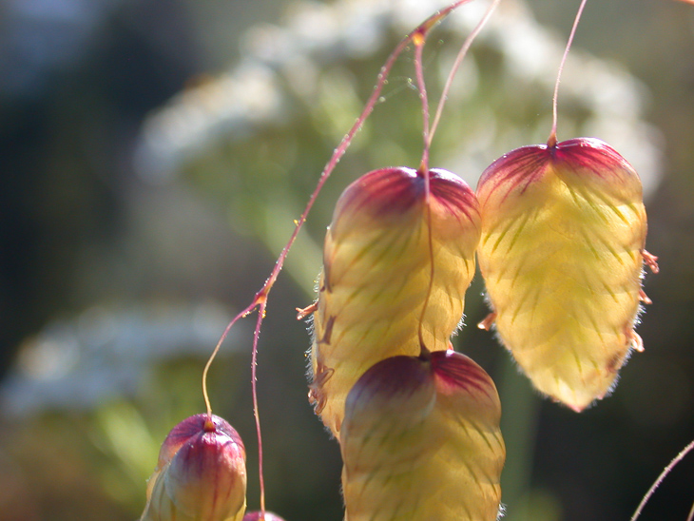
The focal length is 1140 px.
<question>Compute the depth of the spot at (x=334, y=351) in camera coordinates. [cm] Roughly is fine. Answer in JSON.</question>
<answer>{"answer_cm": 6}</answer>
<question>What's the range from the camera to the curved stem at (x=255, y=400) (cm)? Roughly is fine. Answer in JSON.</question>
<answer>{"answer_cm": 7}</answer>
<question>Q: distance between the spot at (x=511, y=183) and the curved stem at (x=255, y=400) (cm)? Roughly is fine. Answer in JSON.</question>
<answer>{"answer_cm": 2}</answer>
